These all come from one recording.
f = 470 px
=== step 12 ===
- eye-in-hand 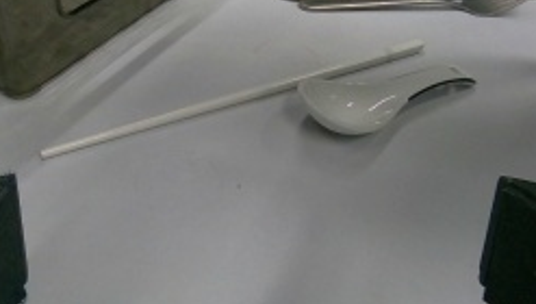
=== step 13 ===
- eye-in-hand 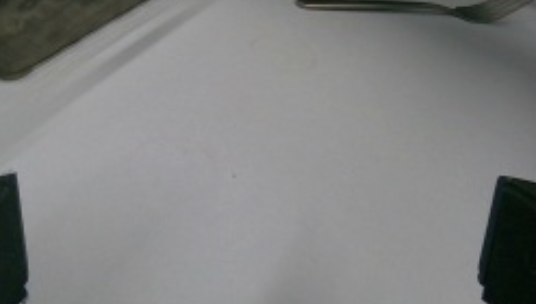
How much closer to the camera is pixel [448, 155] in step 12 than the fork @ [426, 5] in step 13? 116 mm
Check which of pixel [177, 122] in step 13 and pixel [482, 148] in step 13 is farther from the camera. pixel [482, 148] in step 13
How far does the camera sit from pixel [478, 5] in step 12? approximately 389 mm
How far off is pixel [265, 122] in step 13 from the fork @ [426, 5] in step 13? approximately 203 mm
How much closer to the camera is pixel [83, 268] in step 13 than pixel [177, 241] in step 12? 27 mm
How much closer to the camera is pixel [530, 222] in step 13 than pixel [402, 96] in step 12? 188 mm
